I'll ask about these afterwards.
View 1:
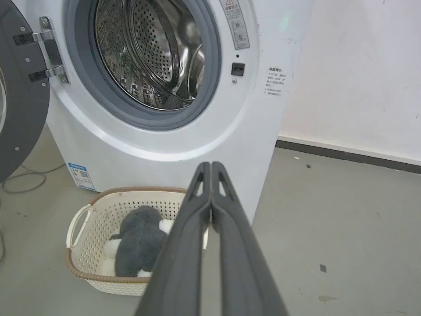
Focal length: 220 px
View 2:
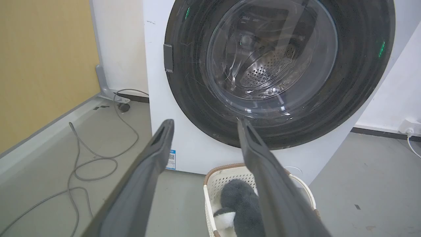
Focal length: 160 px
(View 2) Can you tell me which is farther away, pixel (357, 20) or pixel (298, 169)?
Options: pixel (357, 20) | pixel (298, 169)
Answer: pixel (298, 169)
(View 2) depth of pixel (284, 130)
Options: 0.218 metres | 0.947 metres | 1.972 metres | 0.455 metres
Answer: 0.455 metres
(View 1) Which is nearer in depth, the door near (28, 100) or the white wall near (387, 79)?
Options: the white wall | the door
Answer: the door
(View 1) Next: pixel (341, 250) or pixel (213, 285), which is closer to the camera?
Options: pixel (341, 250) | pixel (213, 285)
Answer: pixel (213, 285)
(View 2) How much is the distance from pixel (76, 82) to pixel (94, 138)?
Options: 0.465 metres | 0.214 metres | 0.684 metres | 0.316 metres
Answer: 0.316 metres
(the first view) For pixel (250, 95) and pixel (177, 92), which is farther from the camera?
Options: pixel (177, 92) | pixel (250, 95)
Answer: pixel (177, 92)
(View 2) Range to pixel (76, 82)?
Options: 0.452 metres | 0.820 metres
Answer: 0.820 metres
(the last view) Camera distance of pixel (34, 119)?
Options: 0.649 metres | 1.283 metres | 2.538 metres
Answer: 0.649 metres
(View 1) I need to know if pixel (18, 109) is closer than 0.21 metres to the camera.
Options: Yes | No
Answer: No
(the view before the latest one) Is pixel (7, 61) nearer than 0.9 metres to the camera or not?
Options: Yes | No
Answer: Yes
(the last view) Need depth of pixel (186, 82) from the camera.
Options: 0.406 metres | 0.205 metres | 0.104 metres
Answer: 0.406 metres
